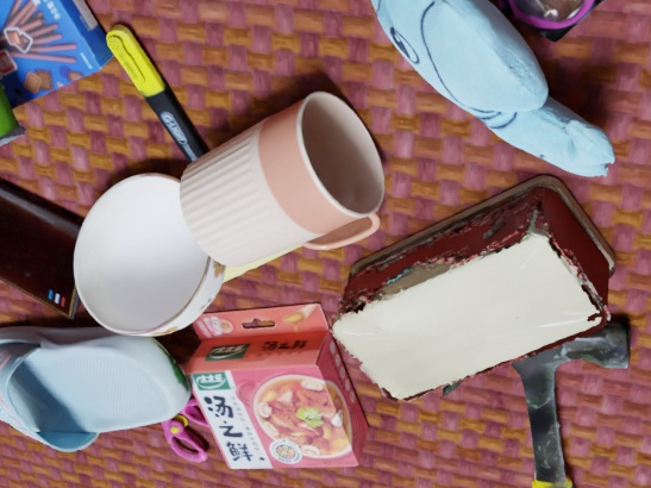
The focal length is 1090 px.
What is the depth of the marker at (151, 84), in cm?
73.0
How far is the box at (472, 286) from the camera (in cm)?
70.2
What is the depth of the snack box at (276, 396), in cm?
83.4
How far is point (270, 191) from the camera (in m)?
0.663
